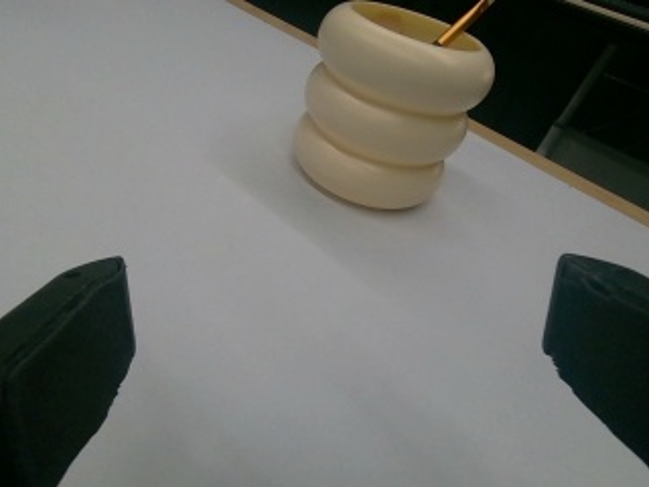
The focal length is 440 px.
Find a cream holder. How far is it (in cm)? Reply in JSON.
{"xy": [394, 86], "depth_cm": 22.5}
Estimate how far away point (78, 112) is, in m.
0.282
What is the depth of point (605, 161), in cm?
149.5
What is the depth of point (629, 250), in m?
0.325
